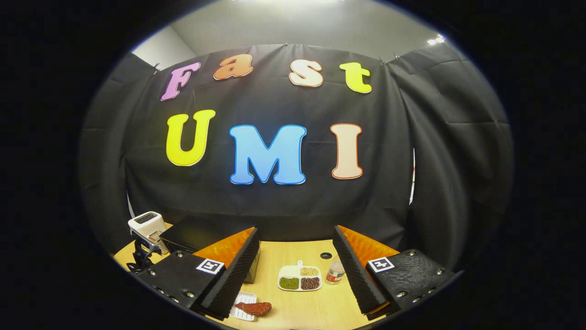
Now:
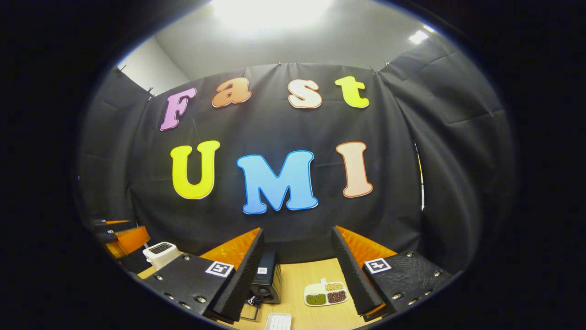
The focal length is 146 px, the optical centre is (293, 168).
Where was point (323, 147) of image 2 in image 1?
[318, 125]
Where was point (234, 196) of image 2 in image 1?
[223, 164]
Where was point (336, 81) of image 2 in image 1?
[340, 65]
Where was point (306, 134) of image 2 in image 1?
[302, 111]
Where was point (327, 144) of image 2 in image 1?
[322, 123]
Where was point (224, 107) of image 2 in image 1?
[225, 79]
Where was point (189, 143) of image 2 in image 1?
[186, 112]
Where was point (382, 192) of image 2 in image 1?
[371, 179]
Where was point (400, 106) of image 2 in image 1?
[403, 97]
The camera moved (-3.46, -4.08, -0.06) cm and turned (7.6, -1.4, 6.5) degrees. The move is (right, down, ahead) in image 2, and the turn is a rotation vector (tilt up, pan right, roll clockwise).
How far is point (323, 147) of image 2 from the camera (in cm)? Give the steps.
Same point in image 1: (318, 125)
Lens distortion: too large to triangulate
Depth by eye ~ 67.8 cm
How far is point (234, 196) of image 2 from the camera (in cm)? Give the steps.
Same point in image 1: (223, 164)
Lens distortion: too large to triangulate
Depth by eye ~ 62.3 cm
